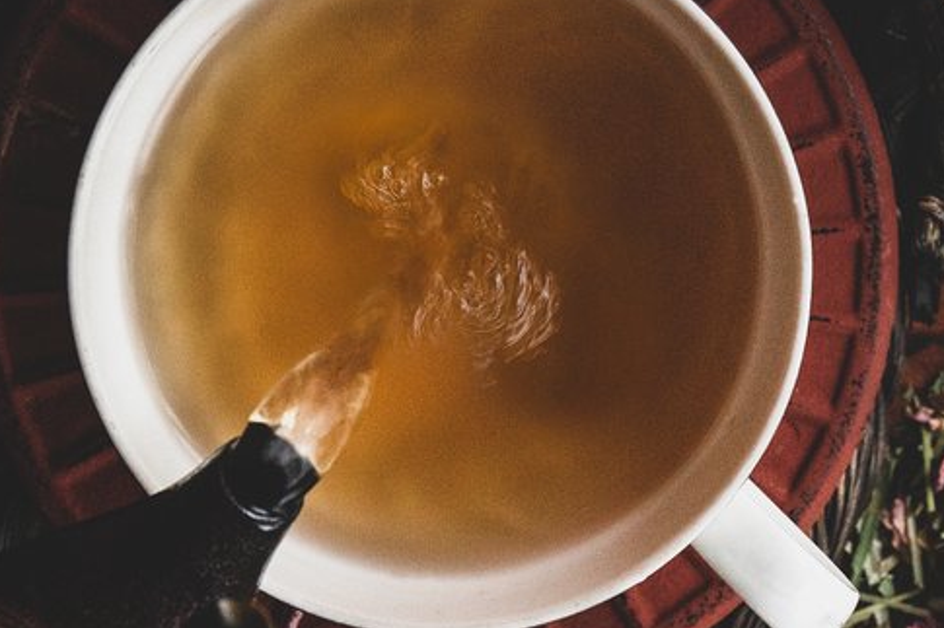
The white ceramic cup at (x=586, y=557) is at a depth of 31.7 cm.
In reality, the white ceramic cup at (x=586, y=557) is 9.6 cm wide.
